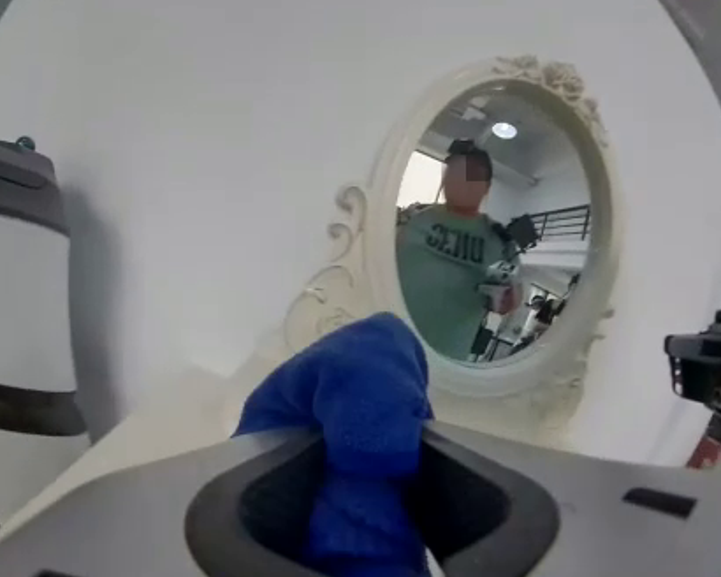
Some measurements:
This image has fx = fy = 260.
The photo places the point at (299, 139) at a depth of 42.0 cm.
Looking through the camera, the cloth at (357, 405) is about 9.2 cm away.
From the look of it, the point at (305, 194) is 43.0 cm from the camera.
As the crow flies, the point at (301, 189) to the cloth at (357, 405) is 41.0 cm.
